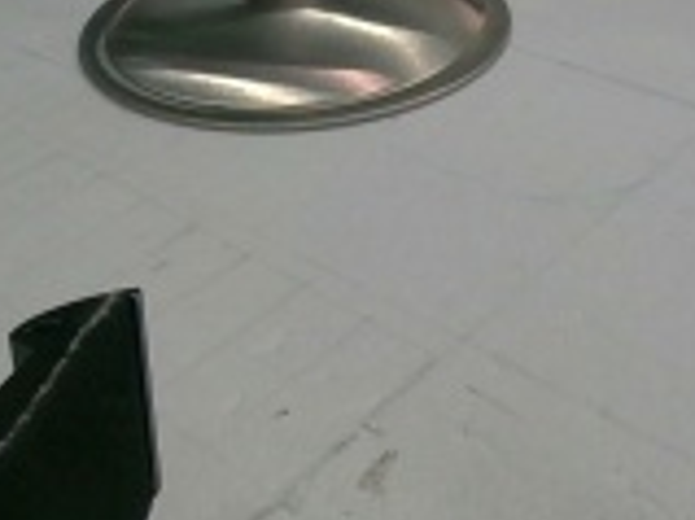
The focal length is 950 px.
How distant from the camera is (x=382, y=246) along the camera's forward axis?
0.23m

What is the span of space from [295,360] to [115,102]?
0.14 meters

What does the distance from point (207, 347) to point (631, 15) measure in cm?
20.6

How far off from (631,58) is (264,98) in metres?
0.12

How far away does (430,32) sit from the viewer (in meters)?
0.31

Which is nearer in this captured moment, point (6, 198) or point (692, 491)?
point (692, 491)

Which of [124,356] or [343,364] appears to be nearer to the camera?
[124,356]

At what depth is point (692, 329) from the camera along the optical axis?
0.20 metres

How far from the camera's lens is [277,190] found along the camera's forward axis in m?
0.26

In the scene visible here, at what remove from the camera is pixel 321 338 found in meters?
0.21

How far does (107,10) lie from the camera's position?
1.136 ft

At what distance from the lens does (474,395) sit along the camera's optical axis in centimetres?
19.0

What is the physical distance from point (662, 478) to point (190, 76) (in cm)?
19.3

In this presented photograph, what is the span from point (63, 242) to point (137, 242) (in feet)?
0.06

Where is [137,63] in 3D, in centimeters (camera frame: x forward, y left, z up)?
(30.9, 6.6, 6.2)

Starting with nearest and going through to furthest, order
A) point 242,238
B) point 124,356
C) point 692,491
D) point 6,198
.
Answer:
1. point 124,356
2. point 692,491
3. point 242,238
4. point 6,198

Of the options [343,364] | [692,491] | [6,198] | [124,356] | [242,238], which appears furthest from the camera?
[6,198]

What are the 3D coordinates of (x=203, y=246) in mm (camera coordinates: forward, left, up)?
(236, 35, 3)

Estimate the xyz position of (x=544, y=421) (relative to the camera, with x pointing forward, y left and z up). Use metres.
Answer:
(0.183, -0.039, -0.032)

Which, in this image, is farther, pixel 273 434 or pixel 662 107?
pixel 662 107

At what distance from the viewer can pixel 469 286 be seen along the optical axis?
0.713 ft

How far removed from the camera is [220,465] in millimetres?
180

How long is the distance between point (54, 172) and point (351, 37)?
10.1 cm
